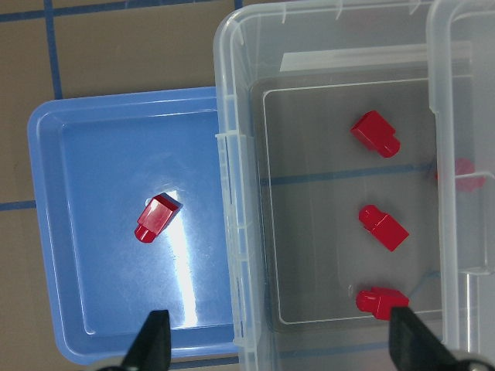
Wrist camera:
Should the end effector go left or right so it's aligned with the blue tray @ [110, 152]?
Going by the photo, left.
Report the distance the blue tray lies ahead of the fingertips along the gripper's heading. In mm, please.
308 mm ahead.
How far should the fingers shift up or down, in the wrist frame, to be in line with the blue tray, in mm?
Nudge it 67 mm up.
